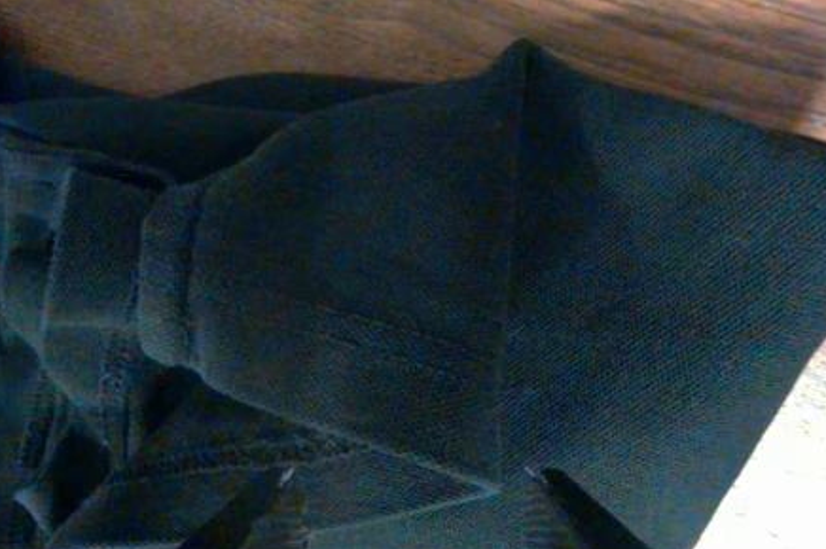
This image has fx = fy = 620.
Q1. From the gripper's perspective, how far above or below its aim is the black fabric at pixel [554, 252]? (Unit: inches)
A1. 1.1 inches up

Q2. The black fabric at pixel [554, 252] sideways from the fingers: how far? (Unit: inches)
A2. 1.0 inches right

Q3. How much approach distance remains between the fingertips and the black fabric at pixel [554, 252]? (Unit: inches)
A3. 1.4 inches

